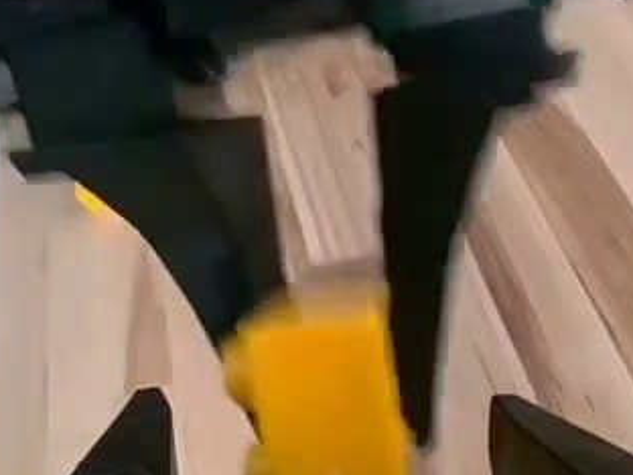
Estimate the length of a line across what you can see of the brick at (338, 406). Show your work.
Physical size: about 2.1 cm
Opposite edges: (254, 420), (398, 397)
Size in the image = sqrt((398 - 254)^2 + (420 - 397)^2) = 146 px
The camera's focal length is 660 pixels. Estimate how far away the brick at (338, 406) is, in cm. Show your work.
Distance = focal length * physical size / size in the image = 660 * 2.1 / 146 = 9.5 cm
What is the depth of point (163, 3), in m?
0.100
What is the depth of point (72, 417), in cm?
38.2
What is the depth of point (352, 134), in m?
0.431
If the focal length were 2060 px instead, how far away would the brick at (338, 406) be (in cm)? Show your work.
Distance = focal length * physical size / size in the image = 2060 * 2.1 / 146 = 29.6 cm
